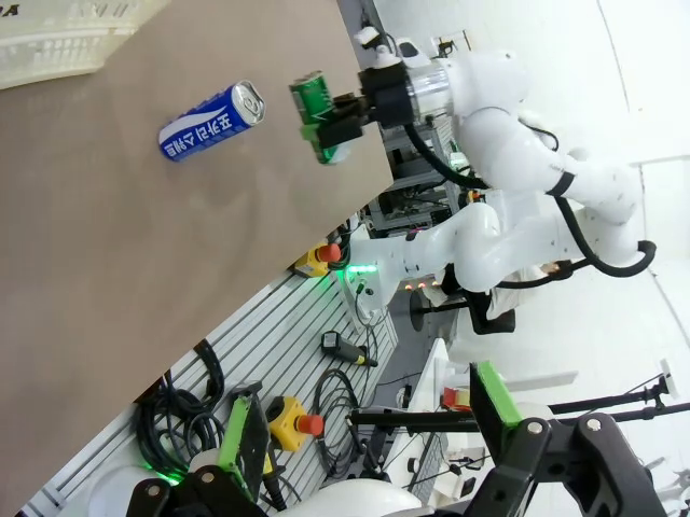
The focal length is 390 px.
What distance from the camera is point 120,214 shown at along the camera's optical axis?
1.169 ft

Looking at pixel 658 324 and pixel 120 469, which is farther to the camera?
pixel 658 324

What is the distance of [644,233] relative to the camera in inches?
129.34

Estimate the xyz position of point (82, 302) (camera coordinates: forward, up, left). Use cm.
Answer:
(31.2, -2.2, 25.9)

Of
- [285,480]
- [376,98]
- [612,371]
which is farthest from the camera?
[612,371]

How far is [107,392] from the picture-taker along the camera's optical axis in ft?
1.064

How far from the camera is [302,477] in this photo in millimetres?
737

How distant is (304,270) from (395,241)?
0.932 feet

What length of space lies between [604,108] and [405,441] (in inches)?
141.79

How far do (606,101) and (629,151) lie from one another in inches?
21.00

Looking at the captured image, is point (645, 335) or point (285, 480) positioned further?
point (645, 335)

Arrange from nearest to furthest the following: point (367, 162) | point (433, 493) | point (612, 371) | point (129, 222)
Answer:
point (129, 222)
point (367, 162)
point (433, 493)
point (612, 371)

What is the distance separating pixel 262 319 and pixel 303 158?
0.310 meters

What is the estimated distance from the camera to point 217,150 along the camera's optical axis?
48.3cm

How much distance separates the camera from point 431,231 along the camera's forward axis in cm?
96.6

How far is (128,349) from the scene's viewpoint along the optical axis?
35.5 centimetres

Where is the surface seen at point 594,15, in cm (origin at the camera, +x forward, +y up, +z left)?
(247.7, 242.3, -222.3)

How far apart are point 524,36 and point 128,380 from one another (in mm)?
3989

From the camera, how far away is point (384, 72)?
0.452 metres

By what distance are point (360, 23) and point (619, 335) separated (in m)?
3.793

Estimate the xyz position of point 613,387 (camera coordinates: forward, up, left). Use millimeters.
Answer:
(2457, -833, -2016)

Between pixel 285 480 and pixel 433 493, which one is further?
pixel 433 493

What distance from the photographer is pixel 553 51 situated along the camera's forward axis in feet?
9.442
